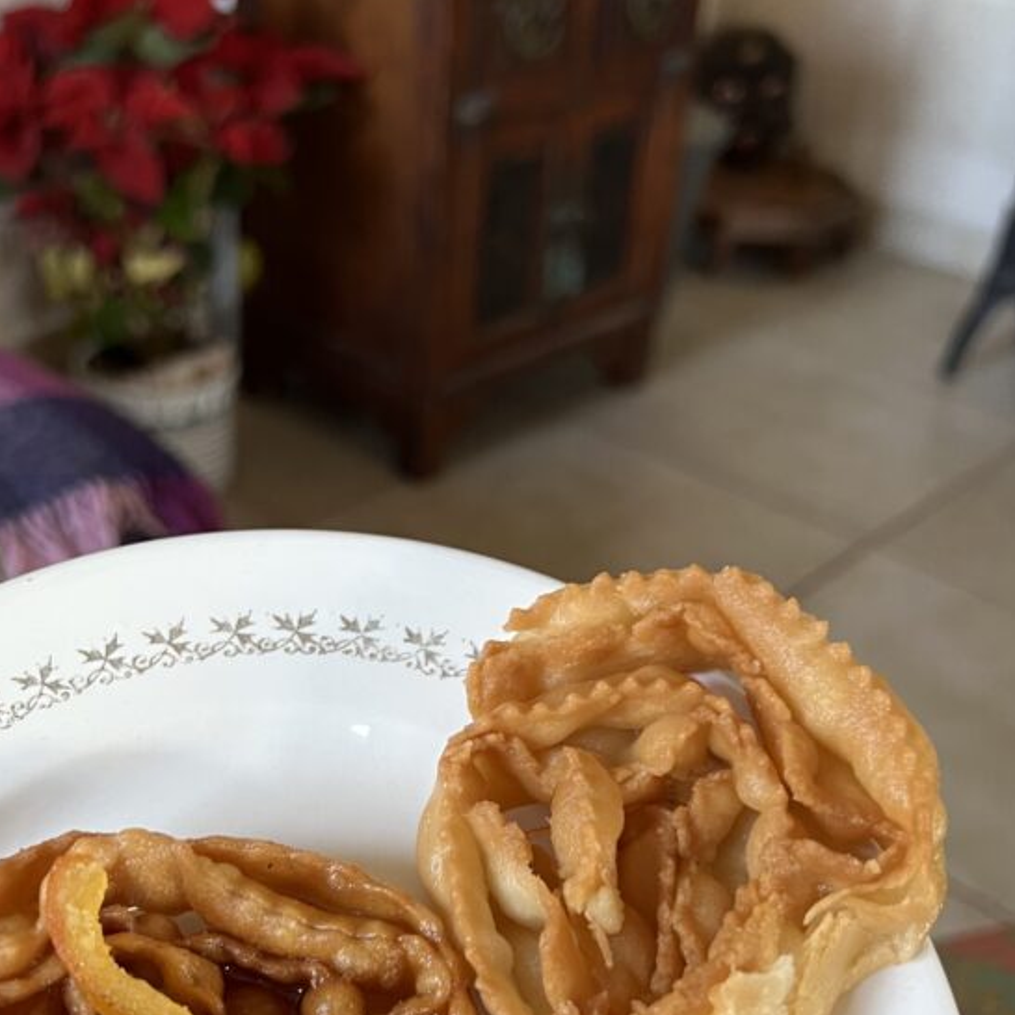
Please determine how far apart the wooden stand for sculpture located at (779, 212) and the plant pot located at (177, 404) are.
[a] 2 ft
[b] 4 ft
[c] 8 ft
b
